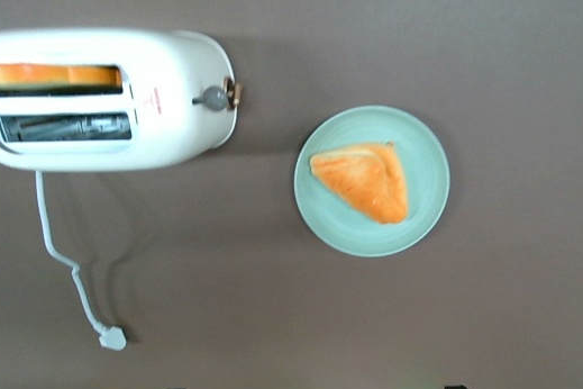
After setting the jaws for the pale green plate seen at x=336, y=223 and then reaching for the toast slice seen at x=363, y=172, is the jaw gap too narrow or too wide? -> too wide
Should a claim that the toast slice seen at x=363, y=172 takes up less space than the pale green plate seen at x=336, y=223 be corrected? -> no
